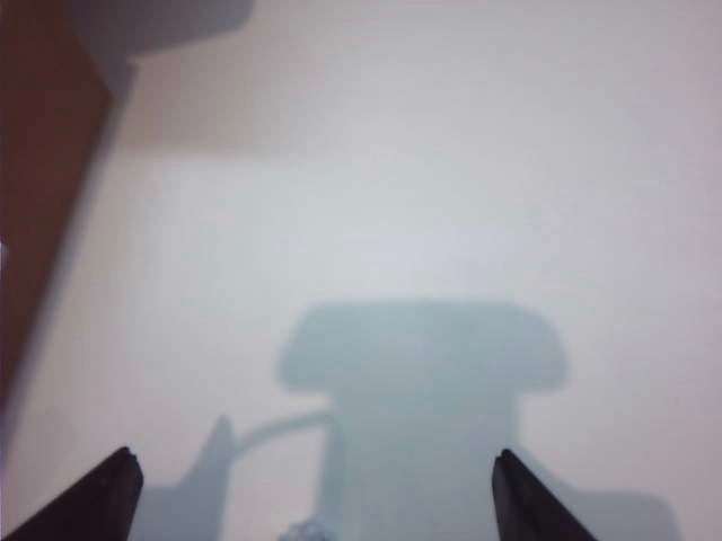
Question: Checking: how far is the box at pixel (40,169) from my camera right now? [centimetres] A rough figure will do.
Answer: 16 cm

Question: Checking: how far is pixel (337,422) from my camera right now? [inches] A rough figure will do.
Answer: 6 in

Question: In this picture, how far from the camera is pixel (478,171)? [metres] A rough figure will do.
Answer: 0.18 m

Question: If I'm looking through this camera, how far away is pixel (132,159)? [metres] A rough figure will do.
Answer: 0.19 m

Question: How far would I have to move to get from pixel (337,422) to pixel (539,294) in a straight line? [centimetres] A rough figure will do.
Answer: 8 cm

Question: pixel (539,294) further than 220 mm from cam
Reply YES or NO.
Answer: NO

